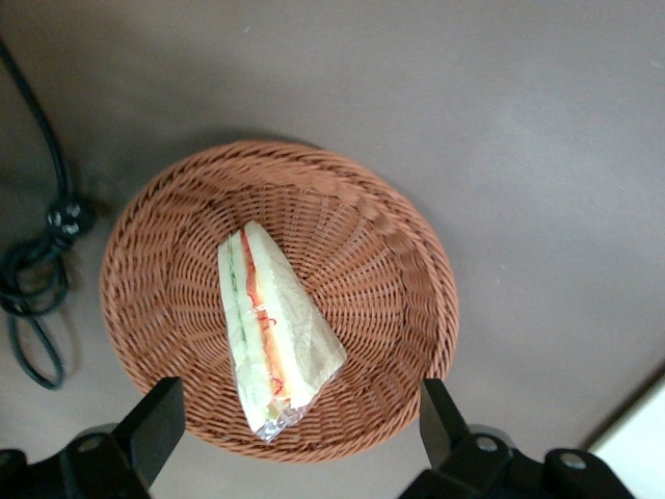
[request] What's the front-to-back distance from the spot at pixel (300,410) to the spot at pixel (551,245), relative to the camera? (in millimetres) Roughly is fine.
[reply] Around 77 mm
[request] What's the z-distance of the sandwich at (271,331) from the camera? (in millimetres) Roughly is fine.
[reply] Around 281 mm
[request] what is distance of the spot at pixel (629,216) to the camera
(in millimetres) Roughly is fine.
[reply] Around 334 mm
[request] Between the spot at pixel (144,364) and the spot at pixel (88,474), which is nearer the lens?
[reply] The spot at pixel (88,474)
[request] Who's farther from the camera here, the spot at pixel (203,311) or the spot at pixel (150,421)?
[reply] The spot at pixel (203,311)
